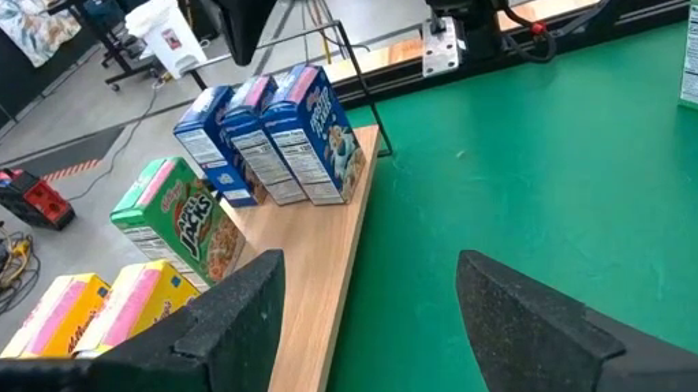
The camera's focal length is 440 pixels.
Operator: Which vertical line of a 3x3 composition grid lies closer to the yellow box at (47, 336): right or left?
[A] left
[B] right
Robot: [A]
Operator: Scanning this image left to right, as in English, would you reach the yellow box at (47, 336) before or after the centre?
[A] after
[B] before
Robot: [B]
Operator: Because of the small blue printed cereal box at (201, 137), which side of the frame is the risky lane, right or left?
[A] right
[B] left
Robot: [B]
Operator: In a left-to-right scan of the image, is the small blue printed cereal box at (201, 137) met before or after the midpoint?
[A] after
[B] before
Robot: [B]
